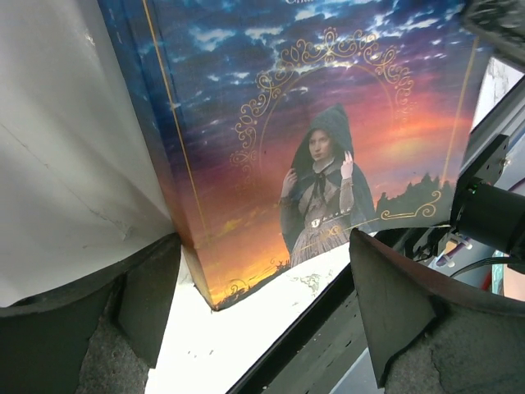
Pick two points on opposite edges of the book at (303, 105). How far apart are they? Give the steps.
True span ≈ 15.1 cm
Edges: (151, 157), (484, 44)
Span in pixels = sqrt((484 - 151)^2 + (157 - 44)^2) = 352 px
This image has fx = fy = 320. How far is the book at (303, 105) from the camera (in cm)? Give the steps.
Depth = focal length * true span / span in pixels = 320 * 15.1 / 352 = 13.7 cm
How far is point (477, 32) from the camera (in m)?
0.11
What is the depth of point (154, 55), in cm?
9.2
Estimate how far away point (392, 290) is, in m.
0.10
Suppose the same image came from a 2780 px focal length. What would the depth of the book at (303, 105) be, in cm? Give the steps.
Depth = focal length * true span / span in pixels = 2780 * 15.1 / 352 = 119.3 cm
